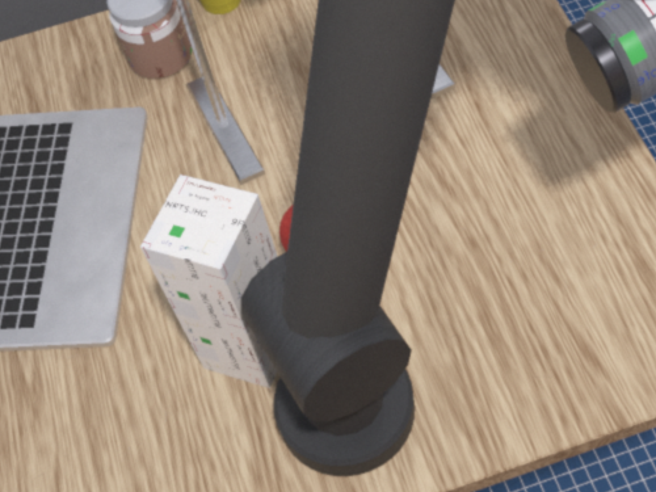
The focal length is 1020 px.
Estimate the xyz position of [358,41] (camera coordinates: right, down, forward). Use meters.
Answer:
(0.017, -0.111, 0.554)

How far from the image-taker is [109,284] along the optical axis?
105.0cm

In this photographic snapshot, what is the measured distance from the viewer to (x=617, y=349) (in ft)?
3.12

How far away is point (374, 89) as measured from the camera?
22.68 inches

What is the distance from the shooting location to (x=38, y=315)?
1040 mm

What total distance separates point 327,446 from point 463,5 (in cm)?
58.6

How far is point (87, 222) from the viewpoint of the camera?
109.6 centimetres

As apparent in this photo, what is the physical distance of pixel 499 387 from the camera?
3.105ft

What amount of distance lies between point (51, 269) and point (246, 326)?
0.29m

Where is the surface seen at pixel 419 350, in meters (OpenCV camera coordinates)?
(0.088, 0.101, 0.978)

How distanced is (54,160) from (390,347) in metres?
0.54

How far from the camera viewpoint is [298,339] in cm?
77.0

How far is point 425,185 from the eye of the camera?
108.3cm

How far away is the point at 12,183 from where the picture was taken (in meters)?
1.14

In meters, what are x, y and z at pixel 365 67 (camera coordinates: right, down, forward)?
(0.021, -0.099, 0.566)
